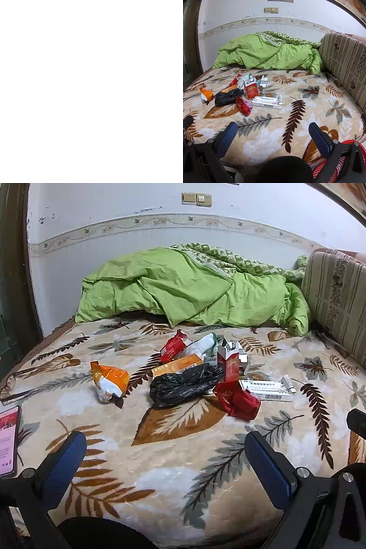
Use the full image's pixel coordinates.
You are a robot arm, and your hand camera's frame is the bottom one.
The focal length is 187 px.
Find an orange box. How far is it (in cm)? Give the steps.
Pixel: (177, 366)
Edge pixels: (152, 374), (199, 358)
Size in the image = sqrt((199 - 152)^2 + (374 - 358)^2) = 50 px
Physical size: about 9.8 cm
Depth = focal length * physical size / size in the image = 187 * 9.8 / 50 = 36.7 cm
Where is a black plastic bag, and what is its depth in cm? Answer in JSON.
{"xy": [182, 386], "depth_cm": 31.2}
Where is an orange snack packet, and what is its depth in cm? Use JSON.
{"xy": [109, 381], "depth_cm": 31.0}
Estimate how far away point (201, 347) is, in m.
0.400
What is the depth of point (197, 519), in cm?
16.5
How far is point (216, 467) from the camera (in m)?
0.214
